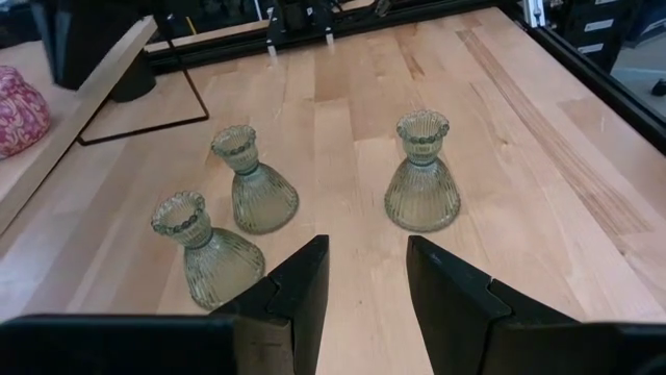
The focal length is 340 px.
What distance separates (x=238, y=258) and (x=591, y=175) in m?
0.33

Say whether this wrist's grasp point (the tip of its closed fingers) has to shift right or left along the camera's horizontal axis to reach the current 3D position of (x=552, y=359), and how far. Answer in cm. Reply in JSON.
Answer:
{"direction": "right", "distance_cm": 1.9}

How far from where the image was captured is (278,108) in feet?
1.59

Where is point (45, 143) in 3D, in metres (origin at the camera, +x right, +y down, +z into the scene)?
(-0.195, -0.032, 0.224)

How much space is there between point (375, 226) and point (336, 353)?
0.12 meters

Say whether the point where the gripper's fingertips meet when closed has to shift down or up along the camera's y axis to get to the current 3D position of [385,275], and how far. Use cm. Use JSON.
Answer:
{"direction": "down", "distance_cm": 5.1}

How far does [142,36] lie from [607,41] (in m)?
0.79

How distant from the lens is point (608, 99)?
0.38m

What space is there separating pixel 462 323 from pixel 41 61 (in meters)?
0.47

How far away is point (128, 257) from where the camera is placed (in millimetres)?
342

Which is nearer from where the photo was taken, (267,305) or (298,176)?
(267,305)

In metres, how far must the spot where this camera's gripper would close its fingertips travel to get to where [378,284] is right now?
0.18

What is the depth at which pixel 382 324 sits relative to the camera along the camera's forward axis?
0.825 ft

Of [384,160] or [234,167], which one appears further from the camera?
[384,160]

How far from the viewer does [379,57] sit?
537 millimetres

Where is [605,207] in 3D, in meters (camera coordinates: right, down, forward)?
(0.230, 0.015, 0.285)

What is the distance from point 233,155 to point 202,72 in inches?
16.48

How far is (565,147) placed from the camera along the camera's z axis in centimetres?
33.9

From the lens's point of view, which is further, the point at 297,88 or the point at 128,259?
the point at 297,88

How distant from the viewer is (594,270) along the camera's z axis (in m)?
0.25

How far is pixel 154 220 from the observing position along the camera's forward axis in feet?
0.78

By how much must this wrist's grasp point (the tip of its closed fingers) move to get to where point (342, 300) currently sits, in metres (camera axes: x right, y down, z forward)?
(-0.005, 0.069, 0.161)

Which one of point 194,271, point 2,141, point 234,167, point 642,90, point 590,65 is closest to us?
point 2,141

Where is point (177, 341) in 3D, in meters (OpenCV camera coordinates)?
(-0.017, 0.016, 0.035)

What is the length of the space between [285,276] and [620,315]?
0.868ft

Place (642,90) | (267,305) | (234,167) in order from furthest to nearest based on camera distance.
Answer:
(642,90)
(234,167)
(267,305)

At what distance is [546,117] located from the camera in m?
0.37
